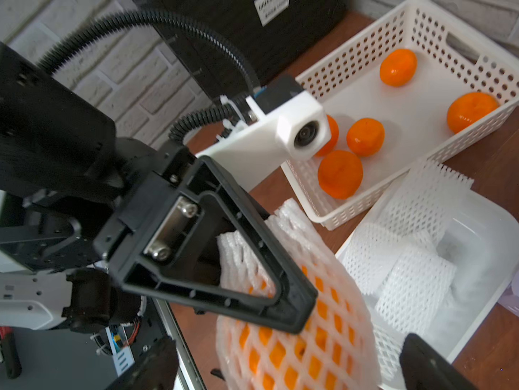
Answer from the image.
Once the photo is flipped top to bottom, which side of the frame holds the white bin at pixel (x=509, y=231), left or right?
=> Right.
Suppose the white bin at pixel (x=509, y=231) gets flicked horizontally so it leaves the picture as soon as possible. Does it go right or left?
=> Right.
